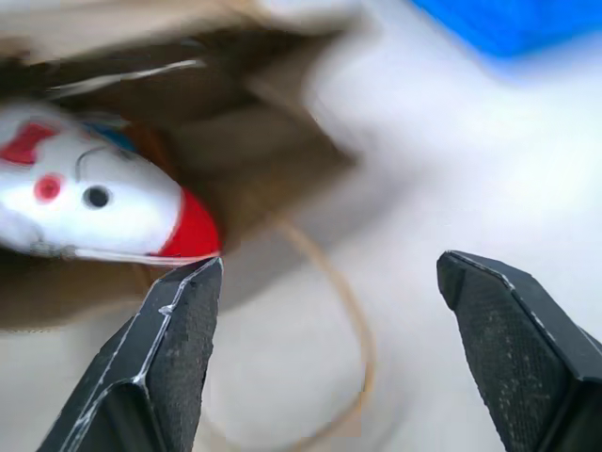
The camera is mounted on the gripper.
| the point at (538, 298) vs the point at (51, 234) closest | The point at (538, 298). |
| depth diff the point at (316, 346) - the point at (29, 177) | 41 millimeters. |
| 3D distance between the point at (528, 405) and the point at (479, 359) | 17 millimeters. |
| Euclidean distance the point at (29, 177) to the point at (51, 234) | 23 millimeters. |
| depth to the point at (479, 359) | 82 millimeters. |
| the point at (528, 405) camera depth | 65 millimeters. |
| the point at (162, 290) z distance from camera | 74 millimeters. |
